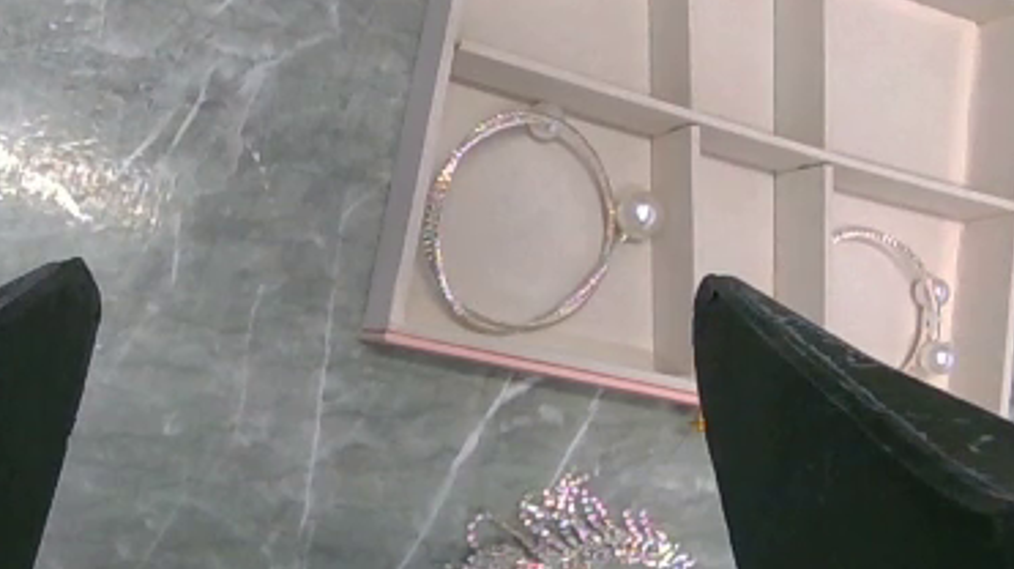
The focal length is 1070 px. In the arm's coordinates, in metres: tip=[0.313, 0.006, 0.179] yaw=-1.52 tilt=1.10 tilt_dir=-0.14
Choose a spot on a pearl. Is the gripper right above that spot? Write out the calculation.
Pearl: pixel (638, 212)
Where the gripper would land: (212, 328)
Gap right in the picture ≈ 0.135 m
Gap up in the picture ≈ 0.040 m
Picture right, in the arm's axes = (cos(yaw), sin(yaw)) = (cos(-1.52), sin(-1.52)) = (0.051, -0.999)
Picture up, in the arm's axes = (-sin(yaw), cos(yaw)) = (0.999, 0.051)
Move = gap right × picture right + gap up × picture up = 0.135 × (0.051, -0.999) + 0.040 × (0.999, 0.051) = (0.047, -0.133) m
Goal = tip + move = (0.313, 0.006) + (0.047, -0.133) = (0.360, -0.127) m
Length of the move = √(0.047² + (-0.133)²) = 0.141 m
Lined up (within 0.02 m)? 0.141 ≥ 0.02, so no
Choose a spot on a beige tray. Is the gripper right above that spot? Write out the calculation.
Beige tray: pixel (766, 64)
Where the gripper would land: (212, 328)
Gap right in the picture ≈ 0.189 m
Gap up in the picture ≈ 0.096 m
Picture right, in the arm's axes = (cos(yaw), sin(yaw)) = (cos(-1.52), sin(-1.52)) = (0.051, -0.999)
Picture up, in the arm's axes = (-sin(yaw), cos(yaw)) = (0.999, 0.051)
Move = gap right × picture right + gap up × picture up = 0.189 × (0.051, -0.999) + 0.096 × (0.999, 0.051) = (0.106, -0.184) m
Goal = tip + move = (0.313, 0.006) + (0.106, -0.184) = (0.419, -0.178) m
Length of the move = √(0.106² + (-0.184)²) = 0.212 m
Lined up (within 0.02 m)? 0.212 ≥ 0.02, so no
